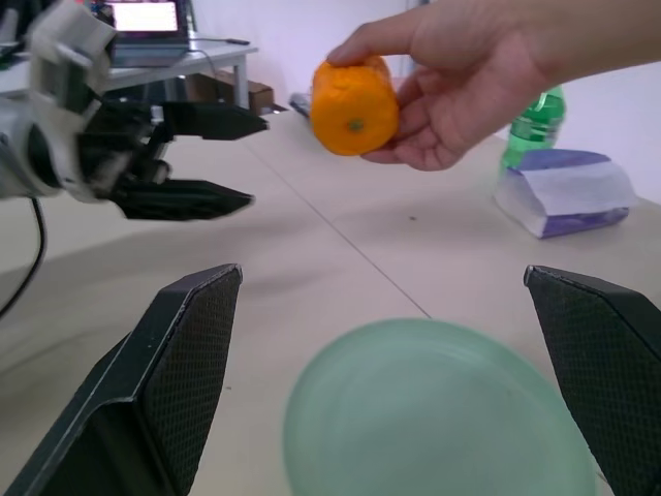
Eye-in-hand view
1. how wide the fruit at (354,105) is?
Approx. 58 mm.
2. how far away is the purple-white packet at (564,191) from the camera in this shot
Approx. 477 mm.
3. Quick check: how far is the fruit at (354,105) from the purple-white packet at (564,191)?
Approx. 345 mm.
